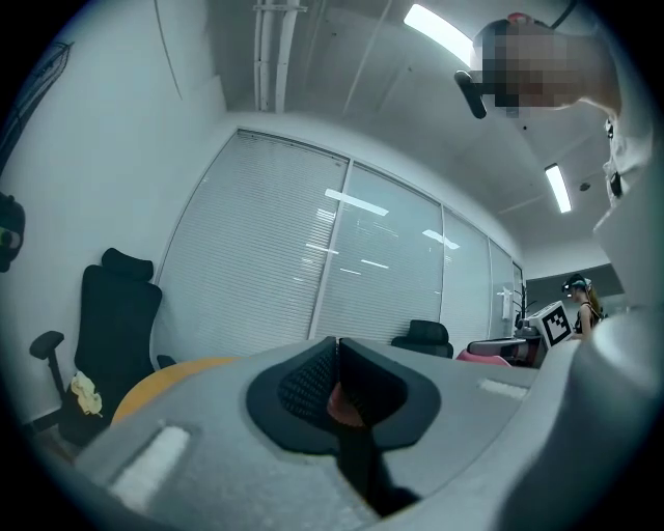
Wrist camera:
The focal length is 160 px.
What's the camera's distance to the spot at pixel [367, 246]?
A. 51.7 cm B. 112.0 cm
B

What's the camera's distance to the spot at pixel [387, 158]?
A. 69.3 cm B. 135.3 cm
B

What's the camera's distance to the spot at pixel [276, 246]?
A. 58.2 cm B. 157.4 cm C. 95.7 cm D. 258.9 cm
C

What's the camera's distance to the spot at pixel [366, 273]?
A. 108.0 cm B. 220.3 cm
A

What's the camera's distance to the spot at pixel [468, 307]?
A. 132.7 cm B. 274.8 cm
A

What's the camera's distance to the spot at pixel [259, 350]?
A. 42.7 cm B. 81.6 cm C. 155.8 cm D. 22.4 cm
B

